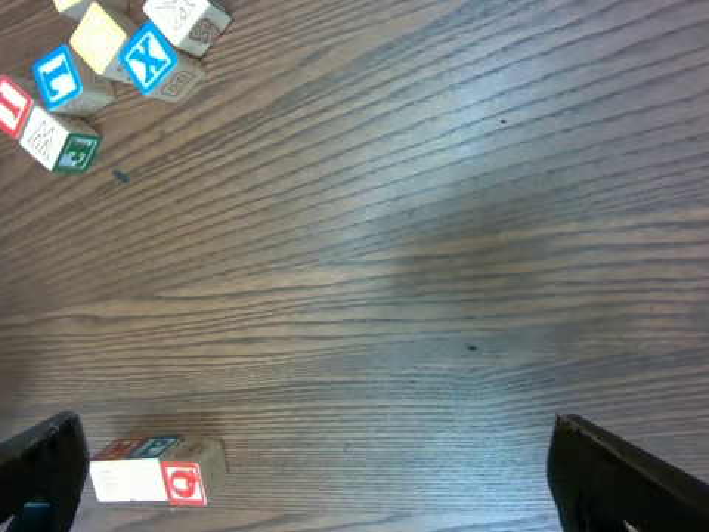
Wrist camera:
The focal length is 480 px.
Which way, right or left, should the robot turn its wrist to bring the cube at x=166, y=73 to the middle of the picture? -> left
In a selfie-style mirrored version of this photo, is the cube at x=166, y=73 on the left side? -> no
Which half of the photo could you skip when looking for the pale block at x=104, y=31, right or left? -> right
